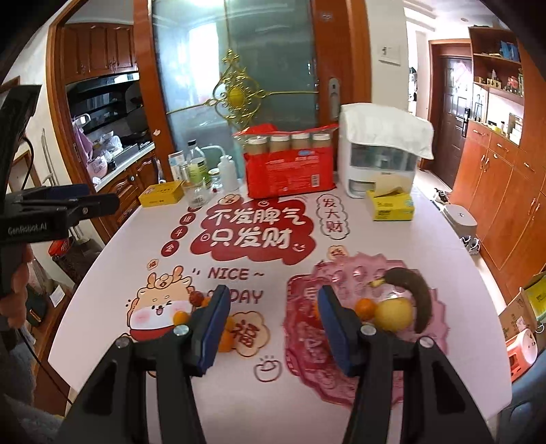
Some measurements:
> Please compute the straight-line distance between the banana at (414,293) and the loose oranges at (180,316). Report lengths in inches.
16.5in.
> So how much further back is the loose oranges at (180,316) than the tray at (440,328), then in inches?
4.2in.
> What distance is there between the spot at (436,257) and the tray at (440,328) in inches?
10.0in.
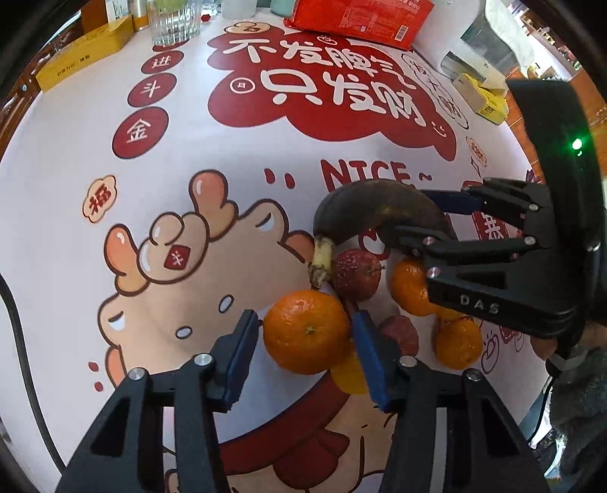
> Please compute the straight-line distance between the blackened banana at (379,212) and the spot at (122,132). Report lengths in inches.
8.9in.
> What distance is there between the spot at (405,351) and the spot at (439,212) in inches?
4.2in.
